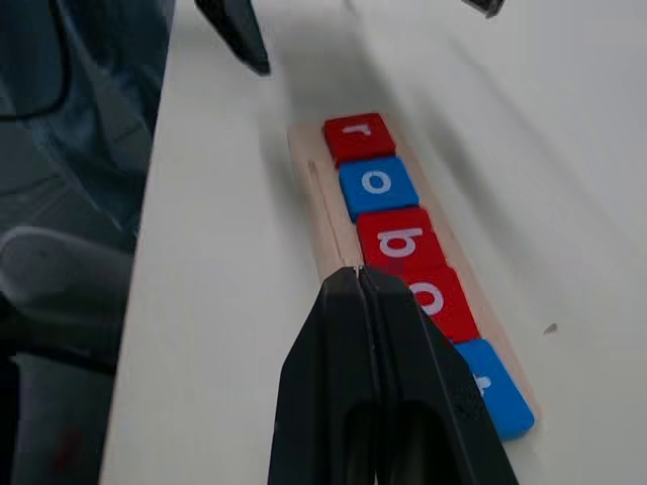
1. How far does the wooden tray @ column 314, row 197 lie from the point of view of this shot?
Approximately 18.9 cm
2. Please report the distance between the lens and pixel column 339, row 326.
Approximately 7.0 cm
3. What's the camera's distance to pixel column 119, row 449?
Approximately 13.4 cm
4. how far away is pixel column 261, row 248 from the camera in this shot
Approximately 17.9 cm
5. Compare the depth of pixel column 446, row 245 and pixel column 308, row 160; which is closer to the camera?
Pixel column 446, row 245
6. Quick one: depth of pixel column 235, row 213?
Approximately 19.0 cm
